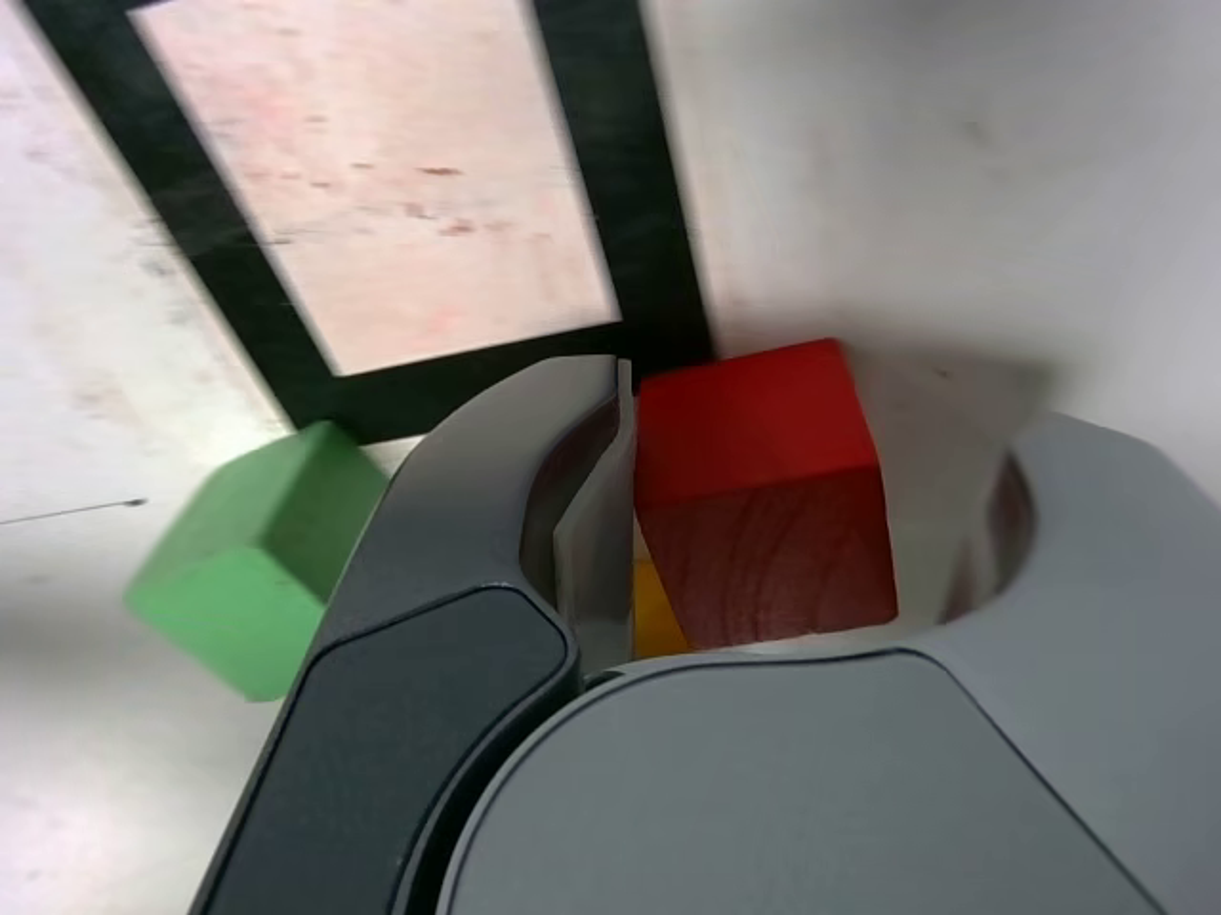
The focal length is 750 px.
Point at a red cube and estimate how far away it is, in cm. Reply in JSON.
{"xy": [764, 494], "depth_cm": 12.0}
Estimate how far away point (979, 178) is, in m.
0.122
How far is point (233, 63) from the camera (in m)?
0.120
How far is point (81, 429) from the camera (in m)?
0.172
